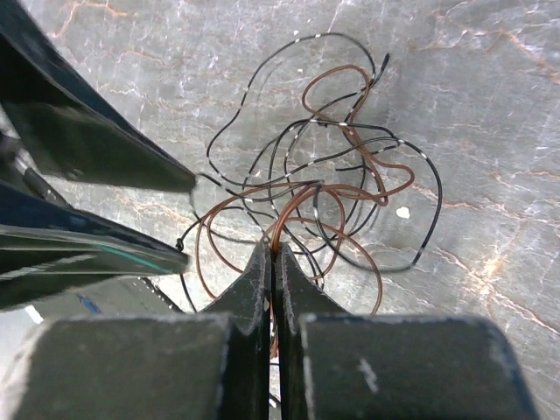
Find the distance between the spot at (522, 363) and the camera.
approximately 3.1 centimetres
Which is closer to where the photo was taken from, the spot at (65, 72) or the spot at (221, 63)?
the spot at (65, 72)
The spot at (353, 181) nearer to the lens than the spot at (115, 175)? Answer yes or no.
no
